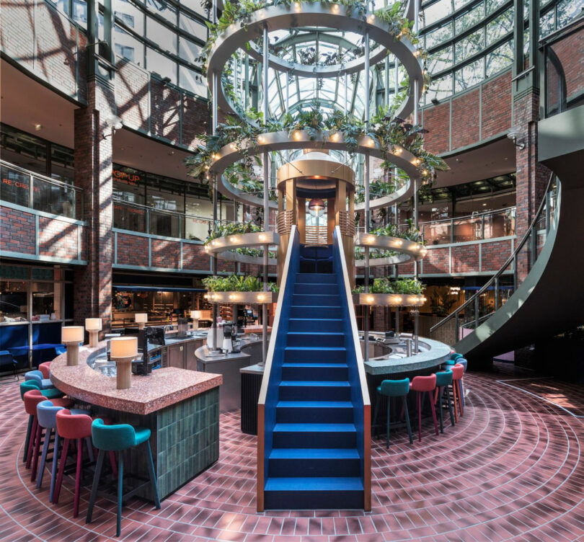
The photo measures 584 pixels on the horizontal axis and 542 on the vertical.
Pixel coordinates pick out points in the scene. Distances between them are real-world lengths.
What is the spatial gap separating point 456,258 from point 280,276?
8.96 meters

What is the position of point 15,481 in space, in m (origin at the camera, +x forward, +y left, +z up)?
(3.95, 3.13, -2.39)

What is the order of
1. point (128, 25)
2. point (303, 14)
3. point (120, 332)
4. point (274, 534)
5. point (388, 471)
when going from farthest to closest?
1. point (128, 25)
2. point (120, 332)
3. point (303, 14)
4. point (388, 471)
5. point (274, 534)

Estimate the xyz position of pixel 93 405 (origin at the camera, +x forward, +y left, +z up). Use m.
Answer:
(4.28, 2.44, -1.65)

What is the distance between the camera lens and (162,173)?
16047mm

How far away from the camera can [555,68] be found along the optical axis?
4.30 metres

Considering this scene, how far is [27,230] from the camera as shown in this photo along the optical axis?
833 centimetres

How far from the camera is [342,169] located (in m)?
7.52

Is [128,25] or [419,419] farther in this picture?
[128,25]

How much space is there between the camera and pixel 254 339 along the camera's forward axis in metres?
8.34

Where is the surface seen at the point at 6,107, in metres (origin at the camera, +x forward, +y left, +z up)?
(10.05, 8.24, 4.70)

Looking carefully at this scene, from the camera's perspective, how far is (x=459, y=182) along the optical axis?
17047 millimetres

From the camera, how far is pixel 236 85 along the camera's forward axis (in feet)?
25.8

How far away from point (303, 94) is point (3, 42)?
12.2 m

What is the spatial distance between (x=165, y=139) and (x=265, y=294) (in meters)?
9.87

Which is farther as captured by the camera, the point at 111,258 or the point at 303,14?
the point at 111,258

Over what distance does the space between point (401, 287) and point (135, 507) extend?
476cm

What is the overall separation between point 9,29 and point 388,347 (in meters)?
11.1

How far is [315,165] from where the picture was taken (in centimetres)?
750

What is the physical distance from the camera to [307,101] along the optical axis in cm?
1598

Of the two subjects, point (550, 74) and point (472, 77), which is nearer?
point (550, 74)

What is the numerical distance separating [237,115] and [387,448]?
598 centimetres

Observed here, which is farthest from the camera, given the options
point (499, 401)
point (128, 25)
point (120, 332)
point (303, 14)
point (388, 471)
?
point (128, 25)
